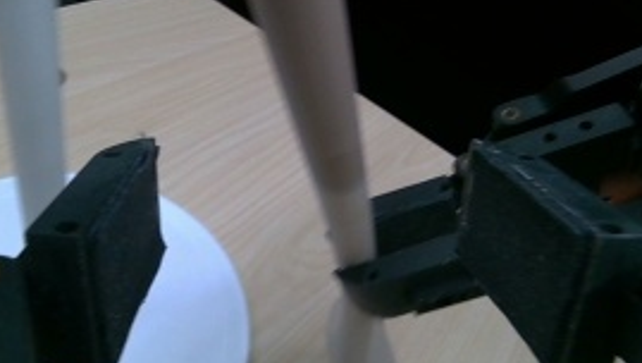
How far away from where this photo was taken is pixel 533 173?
92mm

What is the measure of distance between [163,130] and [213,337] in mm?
188

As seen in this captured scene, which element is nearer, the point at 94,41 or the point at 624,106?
the point at 624,106

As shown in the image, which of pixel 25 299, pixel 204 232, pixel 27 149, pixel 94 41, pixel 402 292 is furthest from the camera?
pixel 94 41

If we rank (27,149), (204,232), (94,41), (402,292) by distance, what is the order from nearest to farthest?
(402,292) → (27,149) → (204,232) → (94,41)

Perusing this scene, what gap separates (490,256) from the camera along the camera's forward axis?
97 millimetres

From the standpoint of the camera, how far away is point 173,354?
270 mm

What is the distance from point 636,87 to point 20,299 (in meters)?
0.179

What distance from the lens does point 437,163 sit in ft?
1.613

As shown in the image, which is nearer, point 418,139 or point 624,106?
point 624,106

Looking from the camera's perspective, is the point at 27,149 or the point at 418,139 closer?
the point at 27,149

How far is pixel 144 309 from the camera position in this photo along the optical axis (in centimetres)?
28.2

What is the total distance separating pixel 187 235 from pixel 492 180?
26.1 cm

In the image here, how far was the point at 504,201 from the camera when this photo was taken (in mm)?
92

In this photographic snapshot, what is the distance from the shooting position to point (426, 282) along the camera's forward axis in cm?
15.2

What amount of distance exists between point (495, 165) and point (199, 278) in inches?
9.63

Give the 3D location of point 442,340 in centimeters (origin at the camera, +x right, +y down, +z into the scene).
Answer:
(7.8, 10.4, 34.6)

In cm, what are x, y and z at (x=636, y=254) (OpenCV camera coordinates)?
(4.2, 1.0, 7.4)

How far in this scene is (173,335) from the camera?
0.277 meters

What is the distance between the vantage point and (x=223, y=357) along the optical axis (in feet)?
0.910

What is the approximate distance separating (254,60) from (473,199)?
1.470ft

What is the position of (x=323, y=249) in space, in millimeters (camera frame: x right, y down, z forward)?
(1, 48, 369)
